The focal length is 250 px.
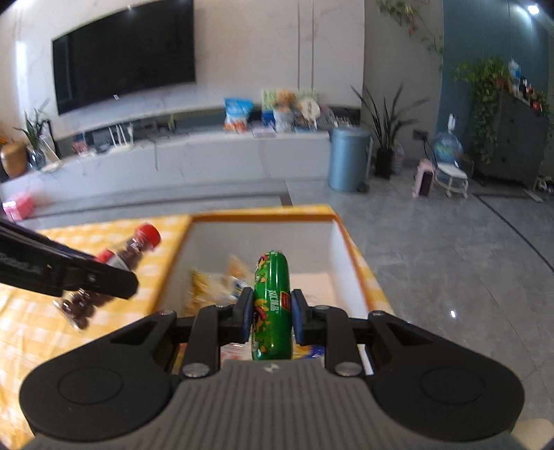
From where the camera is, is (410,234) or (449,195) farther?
(449,195)

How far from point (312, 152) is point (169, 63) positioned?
1.17 meters

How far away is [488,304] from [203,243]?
3.614 ft

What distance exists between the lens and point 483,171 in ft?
5.69

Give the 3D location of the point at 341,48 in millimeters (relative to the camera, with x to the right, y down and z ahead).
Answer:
(490, -1331, 1461)

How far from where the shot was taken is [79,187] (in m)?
1.61

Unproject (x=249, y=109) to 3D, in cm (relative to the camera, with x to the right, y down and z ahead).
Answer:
(-16.5, -87.3, 166.2)

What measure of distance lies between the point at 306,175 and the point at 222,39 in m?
1.15

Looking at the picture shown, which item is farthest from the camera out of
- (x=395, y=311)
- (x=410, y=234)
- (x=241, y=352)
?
(x=410, y=234)

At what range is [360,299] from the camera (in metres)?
0.25

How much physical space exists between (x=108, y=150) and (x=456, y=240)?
2.37 m

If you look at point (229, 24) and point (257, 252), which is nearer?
point (257, 252)

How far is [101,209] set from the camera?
58.94 inches

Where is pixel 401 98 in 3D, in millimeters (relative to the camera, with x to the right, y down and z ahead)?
(1023, -1087, 1677)

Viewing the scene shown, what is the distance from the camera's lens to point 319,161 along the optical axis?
5.528 ft

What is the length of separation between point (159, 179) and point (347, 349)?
6.056 ft

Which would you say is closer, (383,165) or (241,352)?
(241,352)

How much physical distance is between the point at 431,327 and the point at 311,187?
114.2 cm

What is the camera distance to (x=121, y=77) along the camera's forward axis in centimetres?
135.2

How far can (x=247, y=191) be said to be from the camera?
1.61m

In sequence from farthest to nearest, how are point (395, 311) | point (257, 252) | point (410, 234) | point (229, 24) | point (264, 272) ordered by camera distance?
point (229, 24), point (410, 234), point (395, 311), point (257, 252), point (264, 272)

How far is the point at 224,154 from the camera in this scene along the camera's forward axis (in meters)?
1.62

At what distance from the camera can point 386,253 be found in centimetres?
108.0
